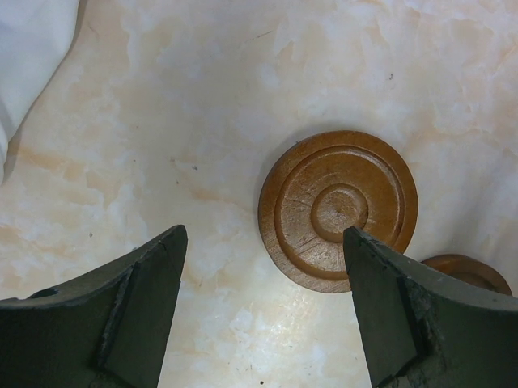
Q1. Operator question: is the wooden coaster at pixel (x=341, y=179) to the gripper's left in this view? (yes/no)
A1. no

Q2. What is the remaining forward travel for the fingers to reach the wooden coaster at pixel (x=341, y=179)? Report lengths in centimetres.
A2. Close to 6 centimetres.

